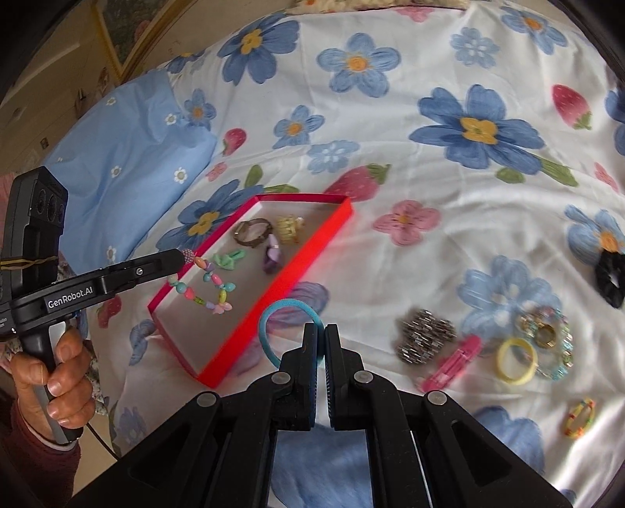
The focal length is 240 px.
the red-rimmed tray located at [328, 231] camera depth (cm): 28.7
the pink clip located at [453, 363] distance from lens (cm): 14.1
straight-line distance the blue pillow located at [129, 156] to the pink clip located at [453, 363] (cm): 99.2
point [309, 357]/point [131, 129] farther from lens: point [131, 129]
